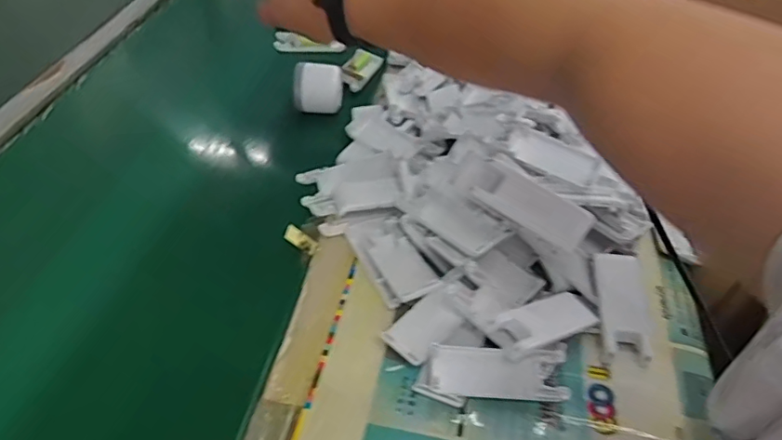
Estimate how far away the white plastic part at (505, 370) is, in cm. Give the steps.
Edge pixels: (425, 384), (568, 388)
Real span ≈ 11.1 cm
Apparent span = √((568 - 425)² + (388 - 384)²) = 143 px
Focal length ≈ 530 px
Distance = focal length · real span / apparent span = 530 · 11.1 / 143 = 41.1 cm
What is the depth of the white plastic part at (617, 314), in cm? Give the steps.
Edge pixels: (626, 255), (643, 363)
Real span ≈ 9.4 cm
Apparent span = √((643 - 626)² + (363 - 255)²) = 109 px
Distance = focal length · real span / apparent span = 530 · 9.4 / 109 = 45.7 cm
